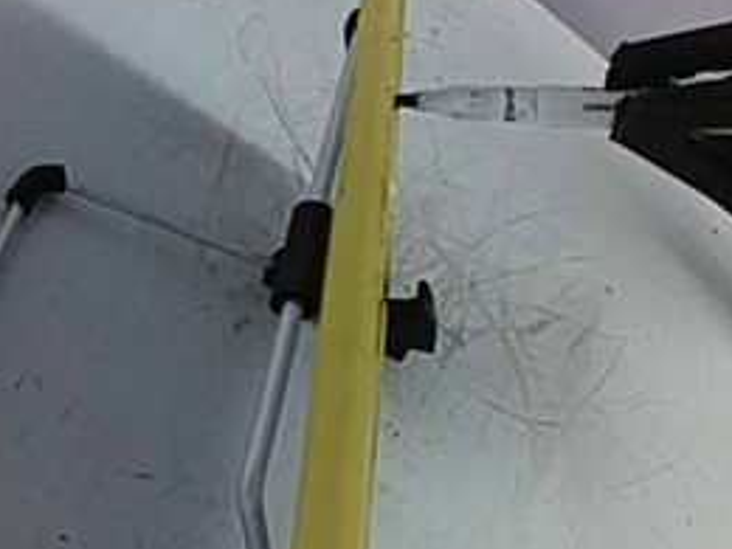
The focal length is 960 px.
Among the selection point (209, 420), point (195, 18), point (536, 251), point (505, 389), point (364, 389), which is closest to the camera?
point (364, 389)

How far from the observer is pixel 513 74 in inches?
22.80

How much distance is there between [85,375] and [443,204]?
0.215 metres

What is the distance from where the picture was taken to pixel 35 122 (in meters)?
0.359

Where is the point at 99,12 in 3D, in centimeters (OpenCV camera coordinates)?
(-12.0, -11.9, 41.3)

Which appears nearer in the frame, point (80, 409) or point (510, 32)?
point (80, 409)

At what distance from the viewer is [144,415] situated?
31.6 centimetres

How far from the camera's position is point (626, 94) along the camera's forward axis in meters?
0.220

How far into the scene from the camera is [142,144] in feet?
1.255

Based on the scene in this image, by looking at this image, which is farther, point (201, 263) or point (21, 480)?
point (201, 263)

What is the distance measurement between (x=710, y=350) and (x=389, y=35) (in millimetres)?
449

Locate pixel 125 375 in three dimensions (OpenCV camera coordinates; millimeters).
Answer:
(-82, 35, 320)

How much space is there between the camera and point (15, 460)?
11.09 inches

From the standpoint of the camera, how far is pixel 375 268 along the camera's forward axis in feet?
0.335

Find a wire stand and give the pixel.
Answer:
(97, 420)

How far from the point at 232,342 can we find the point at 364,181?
0.250 m

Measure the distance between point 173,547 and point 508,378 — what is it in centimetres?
18.3

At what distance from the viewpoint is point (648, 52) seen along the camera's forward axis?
0.223 metres
